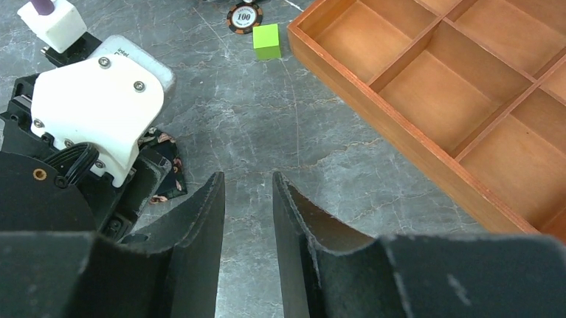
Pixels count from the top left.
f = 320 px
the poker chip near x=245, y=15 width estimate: 4.0 cm
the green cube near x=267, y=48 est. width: 2.6 cm
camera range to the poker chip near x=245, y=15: 34.7 cm
